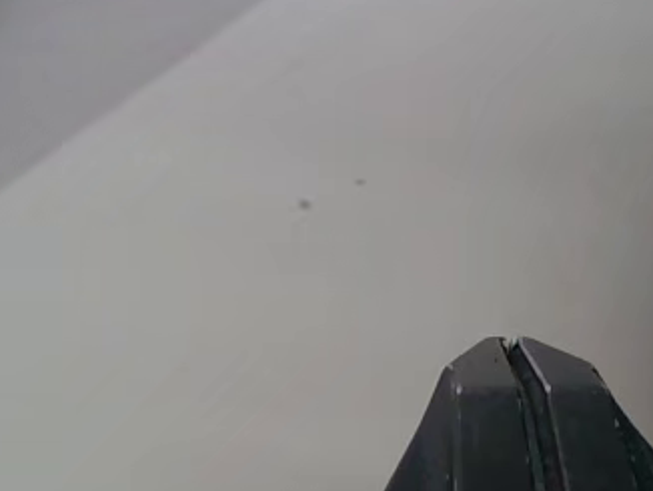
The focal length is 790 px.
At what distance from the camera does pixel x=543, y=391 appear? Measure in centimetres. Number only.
7.4
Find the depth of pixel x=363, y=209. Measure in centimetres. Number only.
21.8
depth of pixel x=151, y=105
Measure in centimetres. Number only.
31.7
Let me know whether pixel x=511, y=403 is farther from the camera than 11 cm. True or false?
False
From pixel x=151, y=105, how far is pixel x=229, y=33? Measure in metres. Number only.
0.068
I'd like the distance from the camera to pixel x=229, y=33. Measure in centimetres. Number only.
36.7
